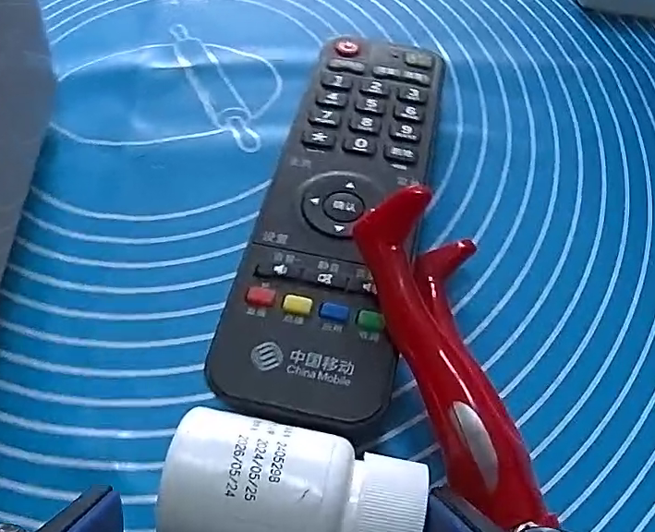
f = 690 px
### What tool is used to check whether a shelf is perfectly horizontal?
A spirit level

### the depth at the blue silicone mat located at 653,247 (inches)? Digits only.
9.2

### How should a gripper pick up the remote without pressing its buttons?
Grip it gently by its two long side edges, keeping off the top face.

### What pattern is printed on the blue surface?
It has thin white curved lines, like rings, and an outline of a rolling pin.

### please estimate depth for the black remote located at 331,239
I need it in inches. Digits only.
7.9

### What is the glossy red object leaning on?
Its upper part rests over the right side of the remote control.

